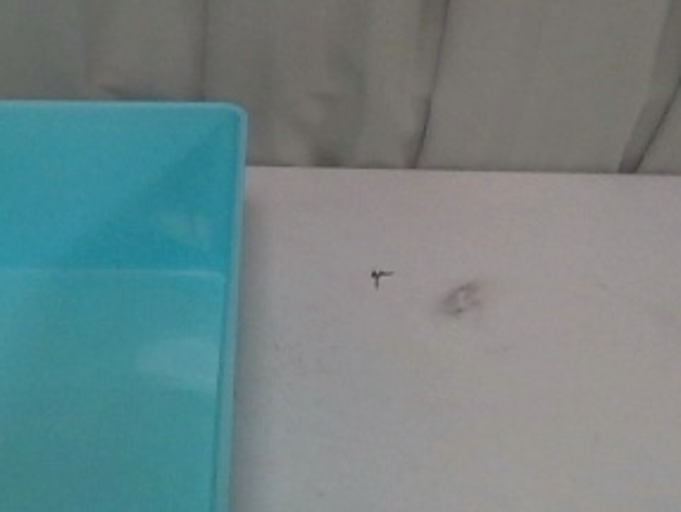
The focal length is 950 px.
**Question:** Identify whichever of the point at column 53, row 482 and the point at column 34, row 55 lies farther from the camera.
**Answer:** The point at column 34, row 55

**Question:** Tell me how far into the scene the point at column 70, row 75 sits, measured from the camera. Answer in centimetres. No need to be exact. Say it as you would aloud.
**Answer:** Fifty-four centimetres

**Question:** Depth estimate for the point at column 298, row 391, please. Answer in centimetres. No need to be exact. Say it as you would aloud.
**Answer:** Forty-six centimetres

**Question:** If you stretched a string from the point at column 367, row 146 straight to the point at column 53, row 482, how long would it be, in centimetres? No need to be exact. Say it as you would aloud.
**Answer:** Twenty-nine centimetres

